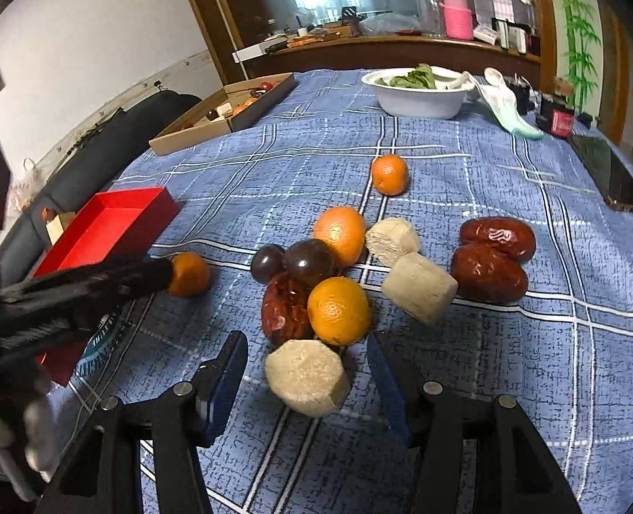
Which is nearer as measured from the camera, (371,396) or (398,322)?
(371,396)

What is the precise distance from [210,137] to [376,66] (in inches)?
23.50

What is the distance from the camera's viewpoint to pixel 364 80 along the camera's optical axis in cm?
28.5

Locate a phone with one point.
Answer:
(610, 175)

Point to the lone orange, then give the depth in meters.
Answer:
(190, 273), 0.161 meters

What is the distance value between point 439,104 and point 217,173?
279mm

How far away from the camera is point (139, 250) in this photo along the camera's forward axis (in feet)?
0.727

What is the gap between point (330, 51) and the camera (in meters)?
0.682

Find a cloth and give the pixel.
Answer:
(509,101)

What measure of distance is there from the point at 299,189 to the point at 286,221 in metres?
0.043

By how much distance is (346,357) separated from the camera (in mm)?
125

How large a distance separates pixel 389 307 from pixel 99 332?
232 millimetres

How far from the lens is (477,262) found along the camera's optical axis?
0.115m

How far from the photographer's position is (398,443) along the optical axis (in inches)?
3.58

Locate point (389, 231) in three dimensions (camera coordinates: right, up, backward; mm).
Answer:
(39, 14, -137)

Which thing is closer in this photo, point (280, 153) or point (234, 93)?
point (280, 153)

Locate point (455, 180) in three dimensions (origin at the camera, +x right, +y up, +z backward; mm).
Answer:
(118, 65, -197)

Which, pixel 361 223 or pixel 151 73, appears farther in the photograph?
pixel 151 73

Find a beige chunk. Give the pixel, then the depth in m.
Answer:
[305,374], 0.100 m

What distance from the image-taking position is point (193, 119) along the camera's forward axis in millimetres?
492

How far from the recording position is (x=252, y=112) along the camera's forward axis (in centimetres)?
38.7
